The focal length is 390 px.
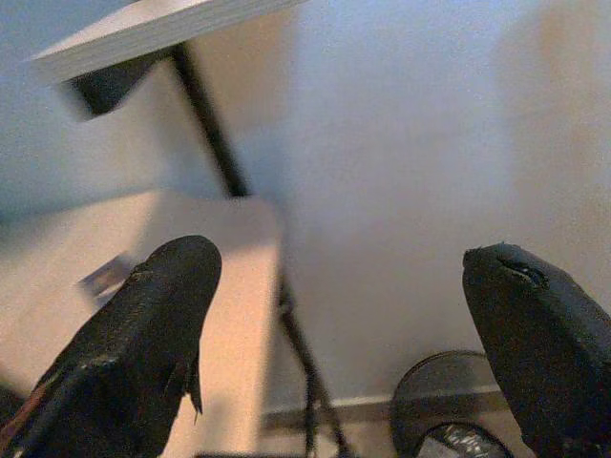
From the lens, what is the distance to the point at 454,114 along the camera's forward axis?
399 millimetres

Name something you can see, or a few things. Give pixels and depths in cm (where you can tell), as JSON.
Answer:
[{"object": "shelf", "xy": [144, 32], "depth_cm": 17.5}, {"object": "pale wall", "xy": [420, 143], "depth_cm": 42.2}, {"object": "desk", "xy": [224, 277]}, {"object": "black post", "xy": [205, 125], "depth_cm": 35.1}, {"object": "bin", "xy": [444, 415], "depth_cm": 82.3}]

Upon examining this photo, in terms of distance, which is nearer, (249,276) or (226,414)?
(226,414)

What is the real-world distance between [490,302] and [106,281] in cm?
33.9

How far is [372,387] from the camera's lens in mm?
801

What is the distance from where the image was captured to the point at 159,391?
0.230ft

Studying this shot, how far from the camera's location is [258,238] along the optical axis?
0.35 m

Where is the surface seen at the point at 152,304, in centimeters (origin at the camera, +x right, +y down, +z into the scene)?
(-2.7, 1.3, 6.9)

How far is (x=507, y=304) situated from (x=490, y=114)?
0.37 m

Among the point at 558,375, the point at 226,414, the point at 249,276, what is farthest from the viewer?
the point at 249,276

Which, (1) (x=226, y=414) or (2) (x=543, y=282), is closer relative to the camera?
(2) (x=543, y=282)

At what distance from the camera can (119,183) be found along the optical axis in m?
0.45

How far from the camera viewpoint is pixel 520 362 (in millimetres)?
78

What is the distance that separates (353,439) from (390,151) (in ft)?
2.25

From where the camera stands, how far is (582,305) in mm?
67

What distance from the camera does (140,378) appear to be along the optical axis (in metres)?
0.06

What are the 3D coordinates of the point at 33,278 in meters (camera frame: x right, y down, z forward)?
(-0.263, 0.043, 0.378)

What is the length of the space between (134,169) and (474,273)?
0.42 m
